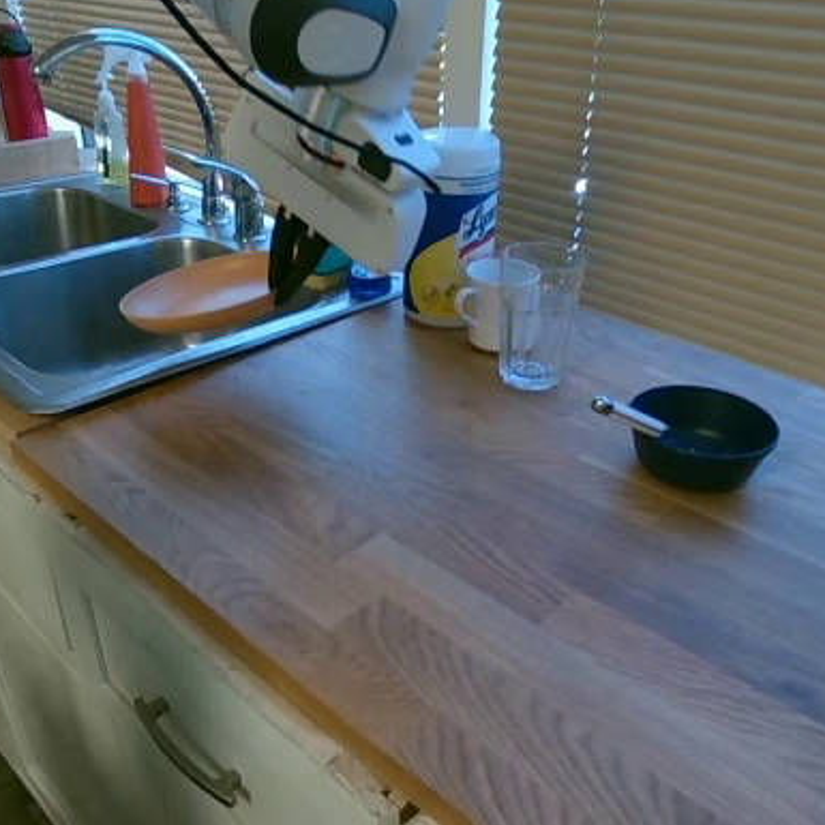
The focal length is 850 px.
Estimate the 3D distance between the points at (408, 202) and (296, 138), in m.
0.115
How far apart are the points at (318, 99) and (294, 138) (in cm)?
6.4
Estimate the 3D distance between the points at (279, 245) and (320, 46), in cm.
23.2
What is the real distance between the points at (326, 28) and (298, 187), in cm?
18.2
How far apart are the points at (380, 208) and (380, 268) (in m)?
0.048
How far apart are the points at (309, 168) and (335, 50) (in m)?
0.152
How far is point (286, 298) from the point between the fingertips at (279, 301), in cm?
1.4
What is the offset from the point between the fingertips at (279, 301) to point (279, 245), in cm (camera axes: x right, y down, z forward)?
0.5, -4.3, -4.1
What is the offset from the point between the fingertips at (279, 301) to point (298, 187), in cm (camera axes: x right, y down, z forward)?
2.7, -8.1, -8.8
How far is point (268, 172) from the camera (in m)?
0.731
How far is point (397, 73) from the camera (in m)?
0.630
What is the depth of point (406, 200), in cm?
66.9
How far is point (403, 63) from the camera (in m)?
0.624
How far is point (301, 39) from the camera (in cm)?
54.4
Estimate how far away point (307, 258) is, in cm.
75.3
